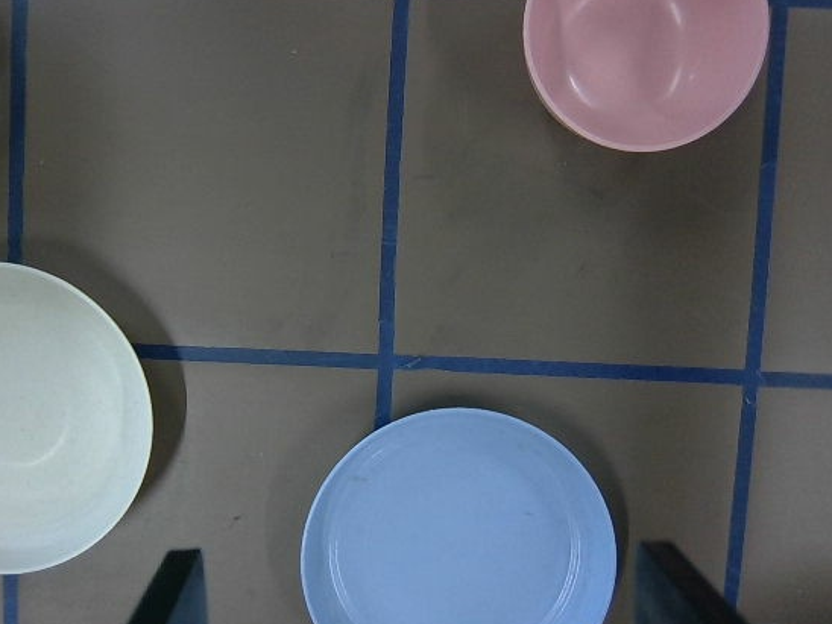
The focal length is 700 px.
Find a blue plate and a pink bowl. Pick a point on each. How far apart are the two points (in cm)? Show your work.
Blue plate: at (459, 542), depth ≈ 46.7 cm
Pink bowl: at (644, 34), depth ≈ 43.3 cm
Offset in the image plane ≈ 34.4 cm
Depth offset = 46.7 - 43.3 = 3.4 cm
Straight-line distance = √(offset in the image plane² + depth offset²) = √(34.4² + 3.4²) = 34.6 cm
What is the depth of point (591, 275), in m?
0.454
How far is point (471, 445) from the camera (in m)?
0.459
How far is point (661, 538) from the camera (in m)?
0.466
